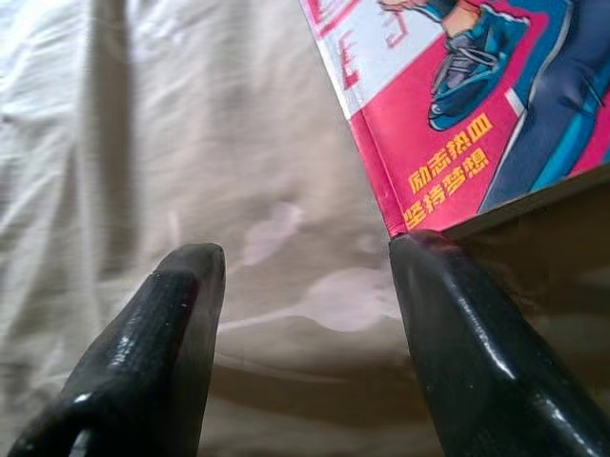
### Find which of pixel (143, 317) and pixel (199, 17) lies farther from the camera.
pixel (199, 17)

### For the log: distance between pixel (373, 434) and pixel (199, 17)? Roughly is fine. Say it as you would aloud.
nineteen centimetres

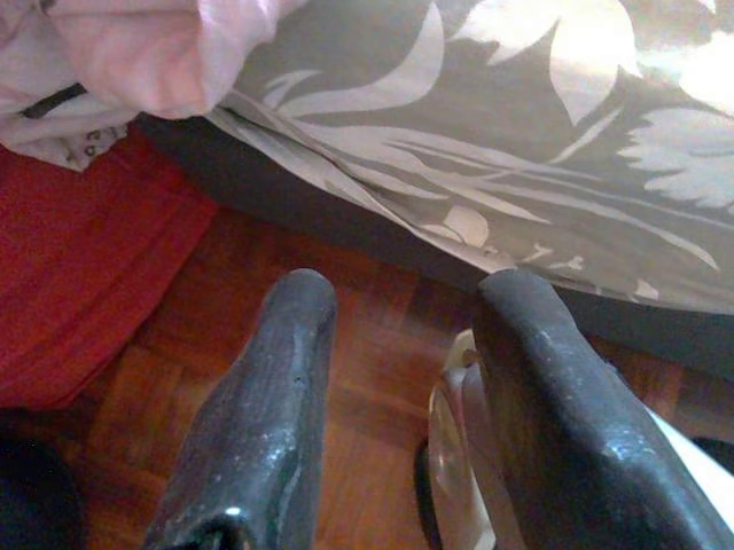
### Find which of pixel (405, 89) and pixel (668, 85) lies farther from the camera.
pixel (405, 89)

### For the log: distance between pixel (166, 424) and pixel (443, 246)? Roughly is fine. Say it as you would aloud.
forty centimetres

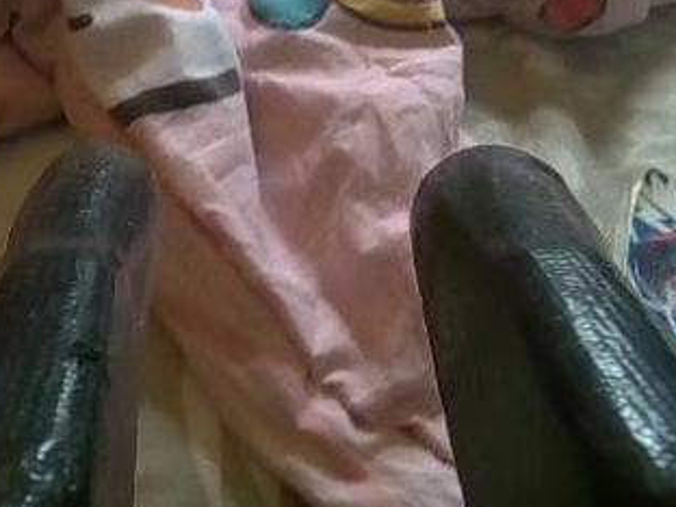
### Find which of pixel (300, 139) and pixel (631, 302) lies farther from the camera.
pixel (300, 139)

### For the log: distance between pixel (300, 139) and pixel (581, 70)? Roughly is fine. Say it as you would aloud.
nineteen centimetres

